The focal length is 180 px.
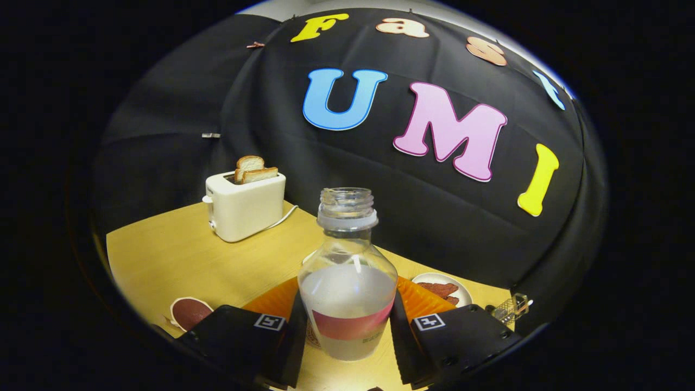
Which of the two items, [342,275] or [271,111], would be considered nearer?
[342,275]

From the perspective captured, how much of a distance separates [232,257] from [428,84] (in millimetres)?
818

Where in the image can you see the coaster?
(190,312)

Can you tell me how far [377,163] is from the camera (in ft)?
1.881

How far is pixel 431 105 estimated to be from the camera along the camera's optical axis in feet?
1.481

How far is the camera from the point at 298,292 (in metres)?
0.106

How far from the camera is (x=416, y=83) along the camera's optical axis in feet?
1.446

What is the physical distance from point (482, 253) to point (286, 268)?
66.3 centimetres

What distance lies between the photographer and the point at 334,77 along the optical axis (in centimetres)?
52.2

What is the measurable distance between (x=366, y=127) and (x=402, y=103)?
0.507 feet

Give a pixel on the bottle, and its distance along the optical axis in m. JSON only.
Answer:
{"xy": [347, 293], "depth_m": 0.084}

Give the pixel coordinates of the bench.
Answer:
(163, 255)

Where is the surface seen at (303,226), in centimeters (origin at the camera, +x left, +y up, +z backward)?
(15.6, -8.8, -55.0)

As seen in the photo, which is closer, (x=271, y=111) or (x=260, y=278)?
(x=260, y=278)

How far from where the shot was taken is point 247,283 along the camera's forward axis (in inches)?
11.27

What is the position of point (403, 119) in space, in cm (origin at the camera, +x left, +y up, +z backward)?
(-16.3, 30.7, -50.0)

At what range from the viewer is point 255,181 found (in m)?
0.398

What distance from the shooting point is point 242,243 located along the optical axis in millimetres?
400

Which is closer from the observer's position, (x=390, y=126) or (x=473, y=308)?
(x=473, y=308)

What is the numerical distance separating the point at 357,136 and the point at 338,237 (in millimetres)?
554
